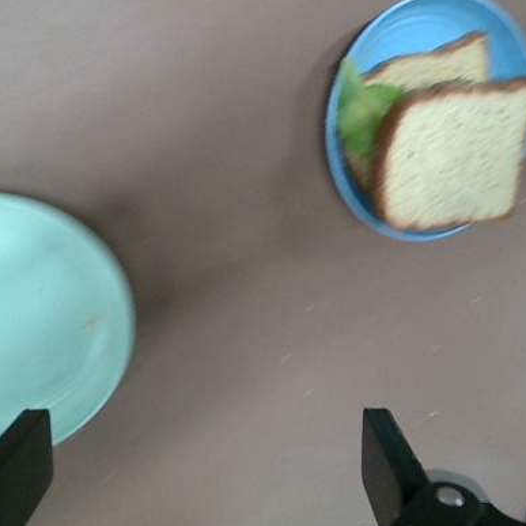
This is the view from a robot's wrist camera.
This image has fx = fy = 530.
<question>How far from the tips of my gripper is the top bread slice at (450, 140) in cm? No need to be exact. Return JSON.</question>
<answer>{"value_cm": 28}</answer>
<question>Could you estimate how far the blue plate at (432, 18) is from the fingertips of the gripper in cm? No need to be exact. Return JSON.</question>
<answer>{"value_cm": 38}</answer>
